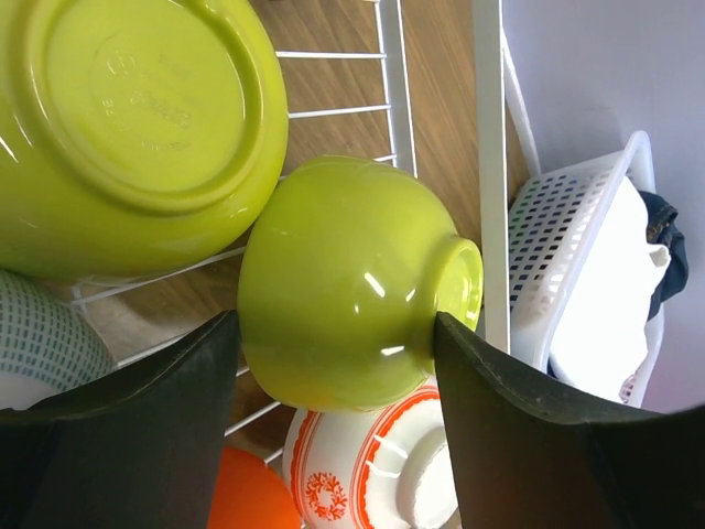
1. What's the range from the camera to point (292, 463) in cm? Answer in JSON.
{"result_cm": 21.1}
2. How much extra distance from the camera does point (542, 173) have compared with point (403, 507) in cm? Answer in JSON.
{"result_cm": 27.7}
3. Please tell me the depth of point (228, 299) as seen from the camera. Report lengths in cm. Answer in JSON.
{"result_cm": 23.3}
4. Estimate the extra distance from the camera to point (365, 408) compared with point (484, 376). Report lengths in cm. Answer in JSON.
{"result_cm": 6.2}
